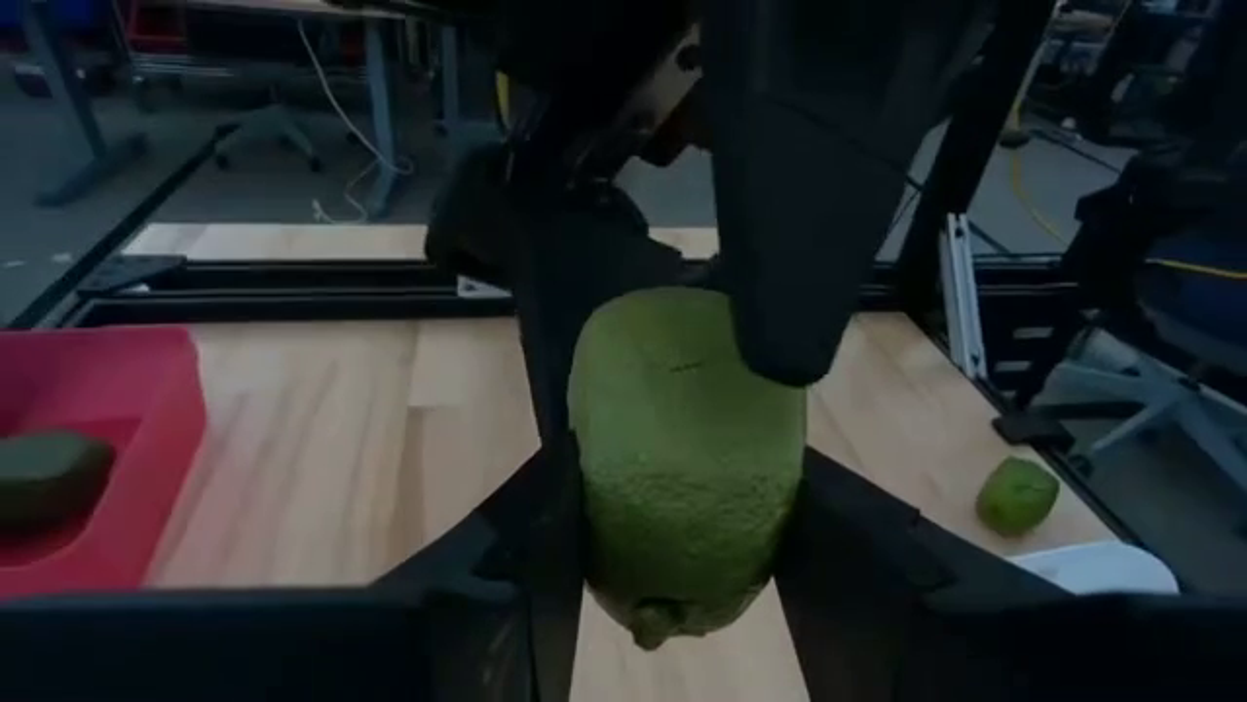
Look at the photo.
Determine the length of the green fruit located at (686, 426).
a) 2.1 inches b) 4.5 inches c) 20.8 inches d) 9.6 inches
a) 2.1 inches
Would you say the green fruit located at (686, 426) is wider than 3 inches?
a) No b) Yes
a) No
